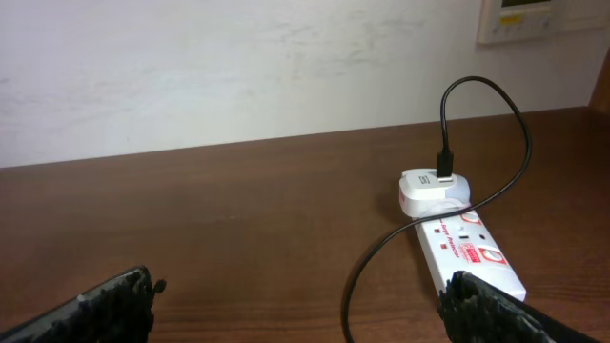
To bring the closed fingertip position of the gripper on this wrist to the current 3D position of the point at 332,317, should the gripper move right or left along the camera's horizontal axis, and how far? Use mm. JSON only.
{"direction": "right", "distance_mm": 26}

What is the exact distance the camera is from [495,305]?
0.236 feet

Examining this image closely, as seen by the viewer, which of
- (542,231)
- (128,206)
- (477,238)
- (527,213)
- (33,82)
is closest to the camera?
(477,238)

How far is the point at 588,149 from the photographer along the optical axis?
0.460 m

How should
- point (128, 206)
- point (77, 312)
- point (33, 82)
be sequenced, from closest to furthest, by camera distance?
point (77, 312)
point (128, 206)
point (33, 82)

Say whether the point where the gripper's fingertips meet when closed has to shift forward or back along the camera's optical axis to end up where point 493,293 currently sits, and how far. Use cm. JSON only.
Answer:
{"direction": "back", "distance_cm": 2.0}

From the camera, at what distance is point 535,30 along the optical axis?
520mm

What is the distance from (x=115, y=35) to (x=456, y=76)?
611 mm

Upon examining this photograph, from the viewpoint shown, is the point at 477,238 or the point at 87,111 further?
the point at 87,111

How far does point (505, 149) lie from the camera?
1.599ft

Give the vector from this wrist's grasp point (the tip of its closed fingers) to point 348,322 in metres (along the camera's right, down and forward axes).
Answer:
(0.039, 0.095, 0.167)

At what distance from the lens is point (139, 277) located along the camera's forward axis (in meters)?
0.088

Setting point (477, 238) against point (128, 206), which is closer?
point (477, 238)

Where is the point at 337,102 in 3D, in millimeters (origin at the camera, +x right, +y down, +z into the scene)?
(68, -130, 591)

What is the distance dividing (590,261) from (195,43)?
1.982 feet

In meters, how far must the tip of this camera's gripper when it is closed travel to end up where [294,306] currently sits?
0.207

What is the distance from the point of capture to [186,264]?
344 mm

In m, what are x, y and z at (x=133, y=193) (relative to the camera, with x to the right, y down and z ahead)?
(-0.271, 0.038, 0.495)

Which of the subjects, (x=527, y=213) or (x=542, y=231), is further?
(x=527, y=213)

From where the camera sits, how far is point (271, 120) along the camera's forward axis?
1.994 feet

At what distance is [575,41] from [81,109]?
0.914 metres

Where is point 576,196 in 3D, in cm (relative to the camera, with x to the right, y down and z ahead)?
(33.0, 3.2, 36.9)

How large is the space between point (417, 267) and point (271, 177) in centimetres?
26.2

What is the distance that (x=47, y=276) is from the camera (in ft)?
1.151

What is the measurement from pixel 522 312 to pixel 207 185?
0.471 metres

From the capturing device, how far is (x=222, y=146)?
61.9cm

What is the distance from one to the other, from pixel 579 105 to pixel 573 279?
0.494m
